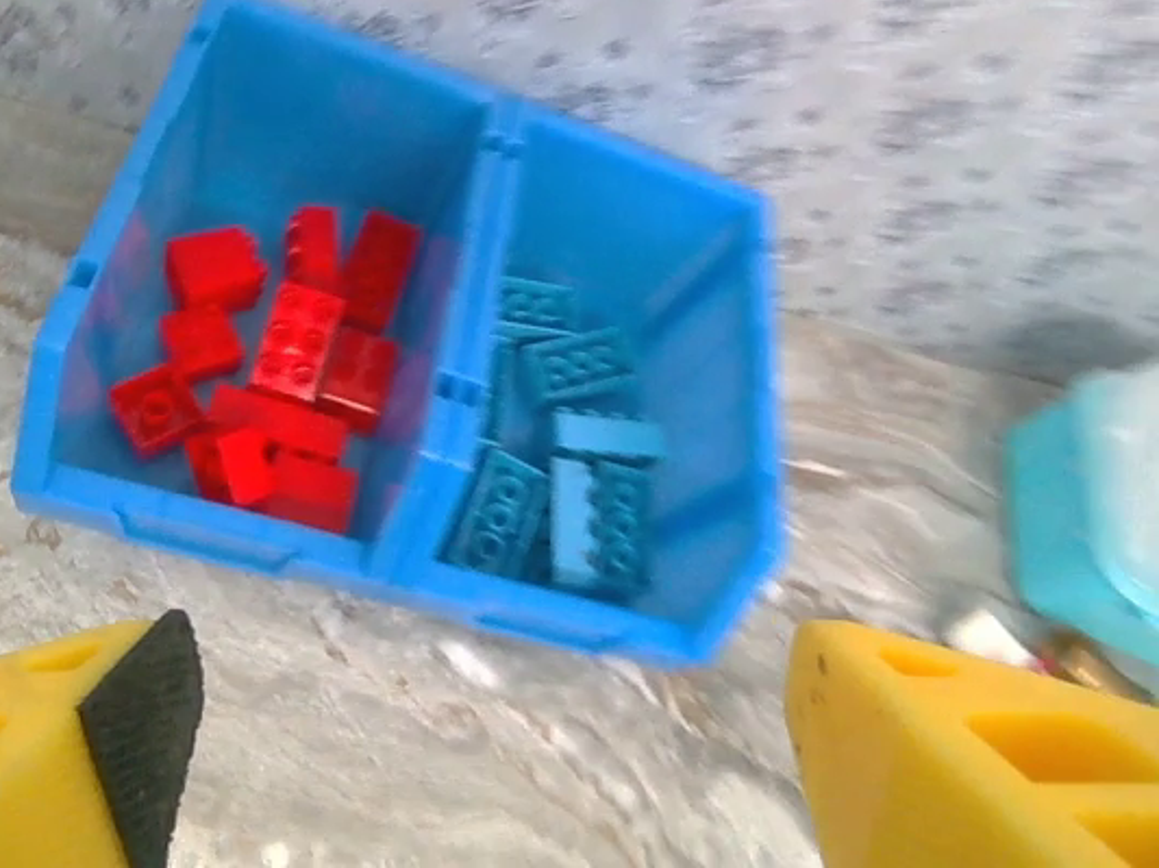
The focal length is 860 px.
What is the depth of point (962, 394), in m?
0.615
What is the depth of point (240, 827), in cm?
34.3
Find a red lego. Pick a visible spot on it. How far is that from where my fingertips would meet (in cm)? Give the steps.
Where the fingertips would meet: at (485, 668), depth ≈ 9.3 cm
Red lego: at (383, 249), depth ≈ 46.7 cm
Forward = object depth - fingertip depth = 46.7 - 9.3 = 37.4 cm
Right of the fingertips ≈ -5.0 cm
Down from the fingertips ≈ -8.9 cm
Distance = sqrt(forward^2 + right^2 + down^2) = sqrt(37.4^2 + (-5.0)^2 + (-8.9)^2) = 38.8 cm
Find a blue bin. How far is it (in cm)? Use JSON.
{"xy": [281, 112], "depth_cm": 44.4}
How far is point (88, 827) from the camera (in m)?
0.071
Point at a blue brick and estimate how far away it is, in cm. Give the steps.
Pixel: (577, 366)
Opposite edges: (573, 336), (585, 396)
Span in pixels = sqrt((585 - 573)^2 + (396 - 336)^2) = 61 px
Actual span ≈ 3.6 cm
Depth = focal length * actual span / span in pixels = 860 * 3.6 / 61 = 50.8 cm
